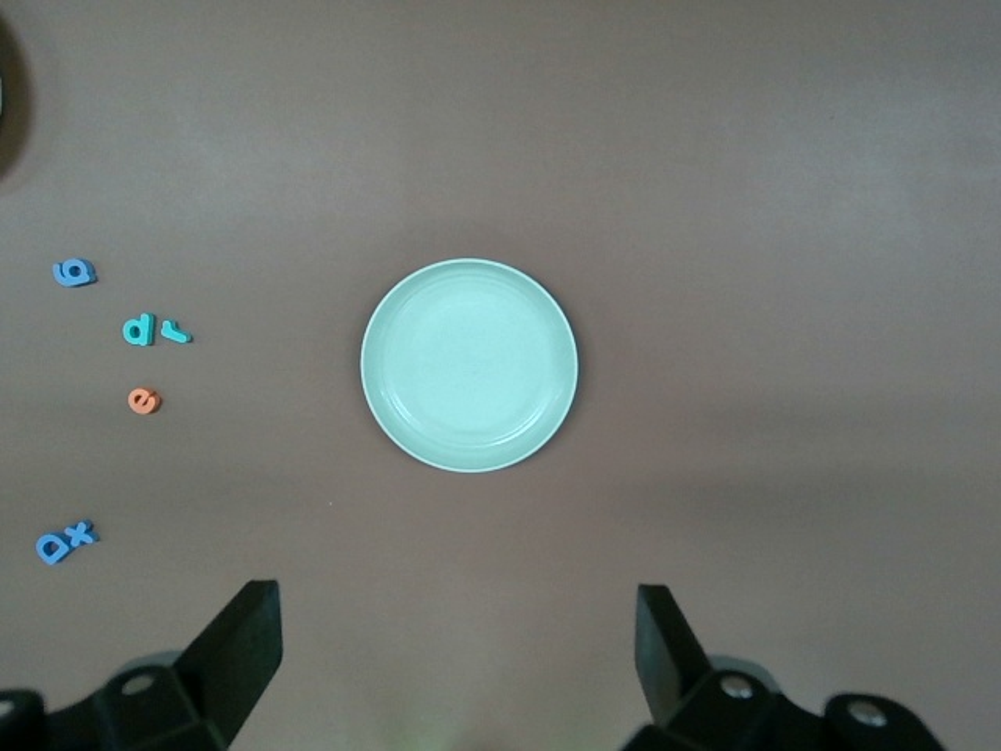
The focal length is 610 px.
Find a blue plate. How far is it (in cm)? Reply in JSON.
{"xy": [466, 348], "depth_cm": 57.0}
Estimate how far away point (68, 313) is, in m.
0.583
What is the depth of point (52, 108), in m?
0.547
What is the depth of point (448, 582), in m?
0.623
